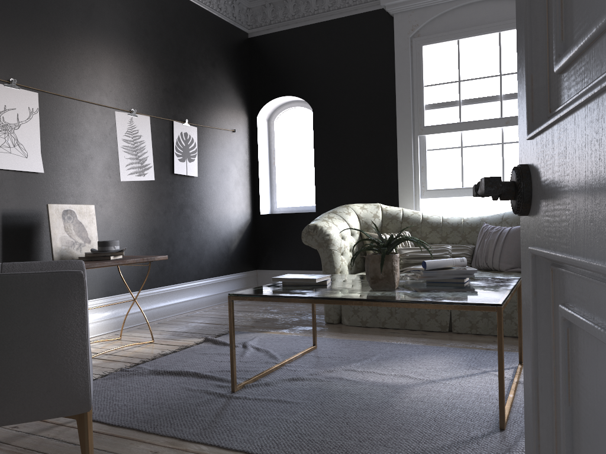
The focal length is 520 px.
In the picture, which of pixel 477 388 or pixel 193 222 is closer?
pixel 477 388

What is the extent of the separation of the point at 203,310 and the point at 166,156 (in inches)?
68.5

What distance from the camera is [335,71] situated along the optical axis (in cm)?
652

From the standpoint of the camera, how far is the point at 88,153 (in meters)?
4.66

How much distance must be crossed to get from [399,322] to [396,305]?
2099mm

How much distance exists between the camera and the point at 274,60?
22.6 feet

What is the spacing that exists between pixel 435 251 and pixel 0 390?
3911 millimetres

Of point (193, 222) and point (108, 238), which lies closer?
point (108, 238)

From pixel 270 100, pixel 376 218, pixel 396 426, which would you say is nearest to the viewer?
pixel 396 426

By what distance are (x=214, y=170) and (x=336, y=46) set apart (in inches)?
85.1

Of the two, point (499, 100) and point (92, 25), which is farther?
point (499, 100)

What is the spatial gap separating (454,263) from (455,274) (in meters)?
0.07

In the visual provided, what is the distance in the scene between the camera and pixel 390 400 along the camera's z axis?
274 cm

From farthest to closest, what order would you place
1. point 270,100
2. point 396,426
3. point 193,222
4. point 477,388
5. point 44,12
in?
point 270,100
point 193,222
point 44,12
point 477,388
point 396,426

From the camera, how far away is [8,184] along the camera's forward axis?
3.99m

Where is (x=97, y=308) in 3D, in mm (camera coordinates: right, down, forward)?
(-1839, 641, 4707)

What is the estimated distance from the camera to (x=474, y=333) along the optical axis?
423 centimetres

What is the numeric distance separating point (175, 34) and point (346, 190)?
8.71ft

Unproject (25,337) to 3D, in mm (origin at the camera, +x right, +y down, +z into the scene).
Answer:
(-999, 361, 1887)

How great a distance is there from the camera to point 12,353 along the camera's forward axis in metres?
1.88

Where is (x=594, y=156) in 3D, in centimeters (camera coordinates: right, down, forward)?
(28, -8, 50)

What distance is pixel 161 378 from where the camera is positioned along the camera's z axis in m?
3.29

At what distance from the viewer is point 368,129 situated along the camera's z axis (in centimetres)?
636
